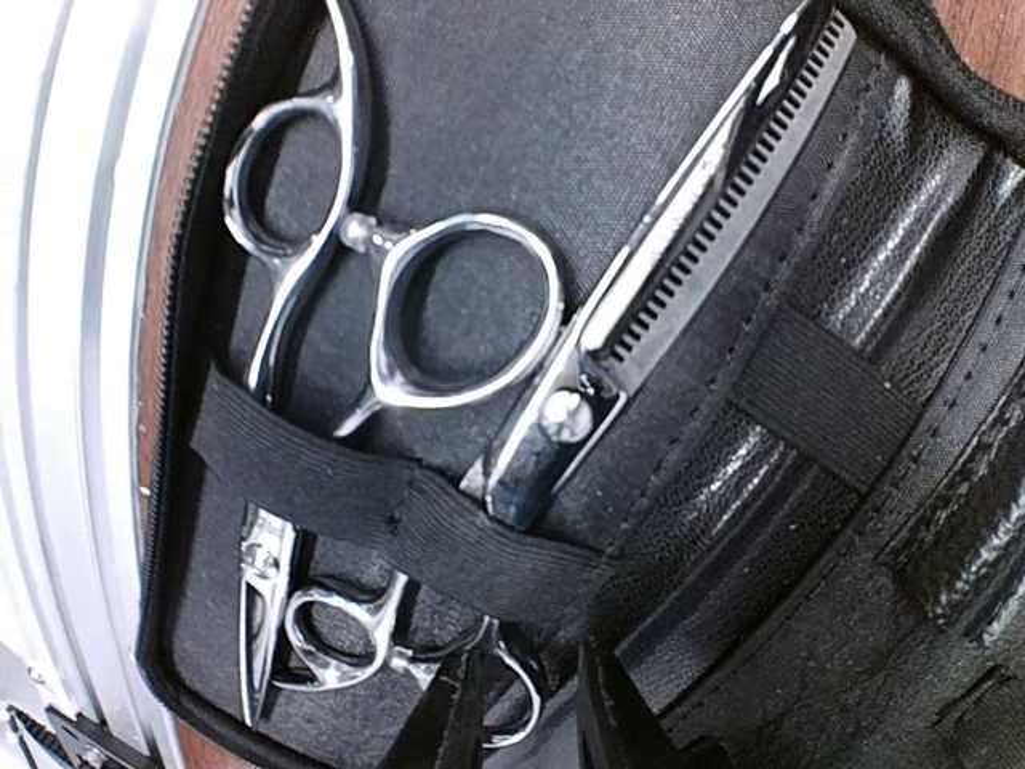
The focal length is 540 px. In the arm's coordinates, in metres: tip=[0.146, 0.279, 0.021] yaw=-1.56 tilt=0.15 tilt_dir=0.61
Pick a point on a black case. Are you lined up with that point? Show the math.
Black case: at (806, 617)
Going straight down, the gripper lands at: (529, 671)
Offset right in the picture ≈ 0.051 m
Offset up in the picture ≈ 0.013 m
Picture right, in the arm's axes = (cos(yaw), sin(yaw)) = (cos(-1.56), sin(-1.56)) = (0.011, -1.000)
Picture up, in the arm's axes = (-sin(yaw), cos(yaw)) = (1.000, 0.011)
Move = offset right × picture right + offset up × picture up = 0.051 × (0.011, -1.000) + 0.013 × (1.000, 0.011) = (0.014, -0.051) m
New position = tip + move = (0.146, 0.279) + (0.014, -0.051) = (0.160, 0.228) m
Length of the move = √(0.014² + (-0.051)²) = 0.053 m
Lined up (within 0.02 m)? 0.053 ≥ 0.02, so no
